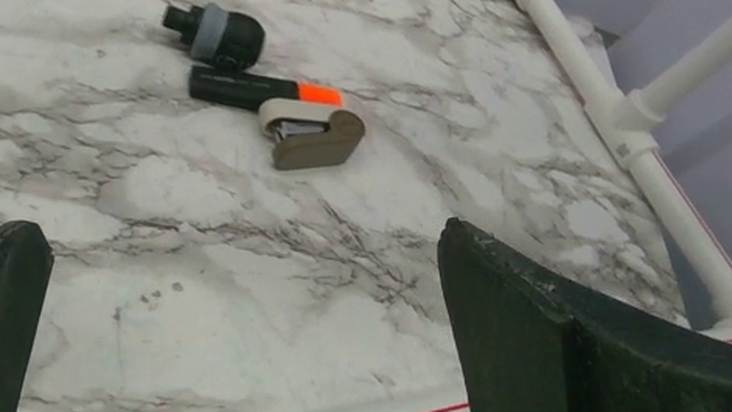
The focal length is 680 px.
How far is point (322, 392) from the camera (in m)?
0.349
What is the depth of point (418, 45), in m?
0.568
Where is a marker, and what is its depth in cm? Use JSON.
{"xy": [226, 87], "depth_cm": 43.8}
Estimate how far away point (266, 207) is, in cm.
40.8
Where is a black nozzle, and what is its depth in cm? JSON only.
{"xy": [221, 36], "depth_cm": 43.9}
